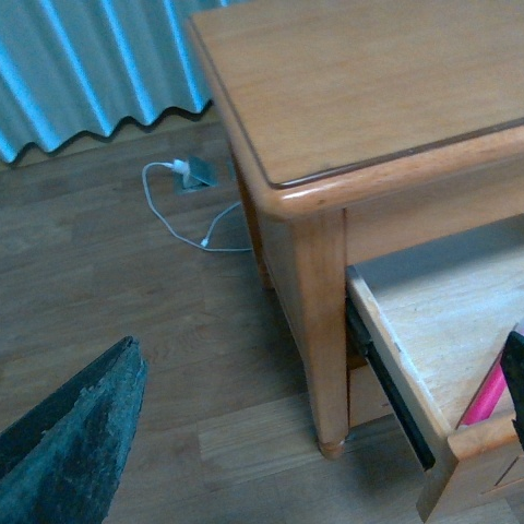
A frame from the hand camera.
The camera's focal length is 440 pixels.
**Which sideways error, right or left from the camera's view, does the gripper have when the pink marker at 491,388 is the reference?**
left

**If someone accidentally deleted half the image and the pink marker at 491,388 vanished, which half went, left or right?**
right

